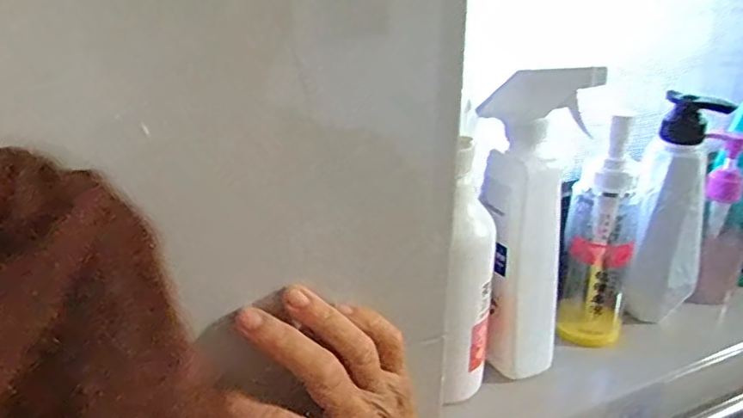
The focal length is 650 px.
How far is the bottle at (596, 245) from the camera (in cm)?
55.3
